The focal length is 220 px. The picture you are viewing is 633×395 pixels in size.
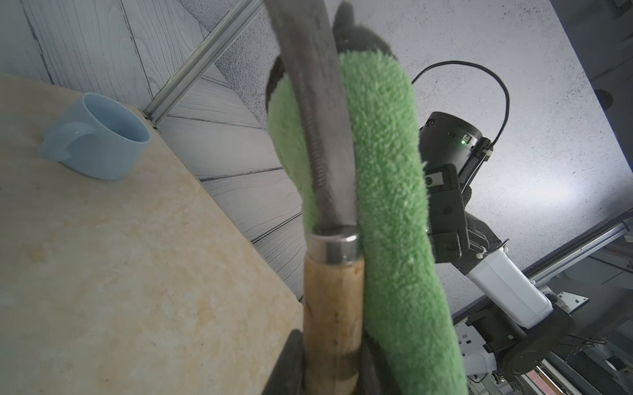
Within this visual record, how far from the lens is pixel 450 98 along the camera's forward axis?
0.563m

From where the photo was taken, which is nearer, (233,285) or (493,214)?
(233,285)

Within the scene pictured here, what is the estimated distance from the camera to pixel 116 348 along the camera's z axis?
0.249 m

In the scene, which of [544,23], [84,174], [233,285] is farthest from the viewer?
[544,23]

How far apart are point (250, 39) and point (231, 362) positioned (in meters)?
0.667

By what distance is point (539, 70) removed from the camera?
53.7cm

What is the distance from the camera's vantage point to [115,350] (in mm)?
248

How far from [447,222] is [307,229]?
130 millimetres

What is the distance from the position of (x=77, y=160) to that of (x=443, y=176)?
0.468 m

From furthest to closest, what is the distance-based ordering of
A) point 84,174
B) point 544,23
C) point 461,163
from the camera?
point 544,23
point 84,174
point 461,163

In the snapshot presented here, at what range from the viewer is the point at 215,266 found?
0.450m

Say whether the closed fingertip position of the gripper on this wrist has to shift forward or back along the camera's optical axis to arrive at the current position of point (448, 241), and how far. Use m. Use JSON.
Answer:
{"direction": "forward", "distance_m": 0.063}

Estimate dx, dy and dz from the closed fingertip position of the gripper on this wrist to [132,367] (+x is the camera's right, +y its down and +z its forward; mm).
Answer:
(-220, 119, 157)

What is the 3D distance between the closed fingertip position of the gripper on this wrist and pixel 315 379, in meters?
0.024

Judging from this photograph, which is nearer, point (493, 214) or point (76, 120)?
point (76, 120)

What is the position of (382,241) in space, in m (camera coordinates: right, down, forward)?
(0.018, 0.010, 0.068)

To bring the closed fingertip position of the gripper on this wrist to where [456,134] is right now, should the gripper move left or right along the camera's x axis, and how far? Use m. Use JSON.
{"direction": "right", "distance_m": 0.134}

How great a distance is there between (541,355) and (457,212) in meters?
0.351

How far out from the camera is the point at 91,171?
33.2 centimetres

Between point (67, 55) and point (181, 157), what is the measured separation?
26.7cm

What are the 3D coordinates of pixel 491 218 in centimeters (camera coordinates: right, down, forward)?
(46.8, 2.6, 61.8)

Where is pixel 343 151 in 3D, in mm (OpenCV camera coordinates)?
(6, -15, 61)

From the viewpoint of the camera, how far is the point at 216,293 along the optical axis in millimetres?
414

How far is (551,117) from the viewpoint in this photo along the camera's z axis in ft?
1.821

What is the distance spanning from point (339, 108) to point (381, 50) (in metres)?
0.020

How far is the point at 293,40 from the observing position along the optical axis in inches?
2.05

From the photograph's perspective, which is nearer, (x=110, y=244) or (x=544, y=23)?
(x=110, y=244)
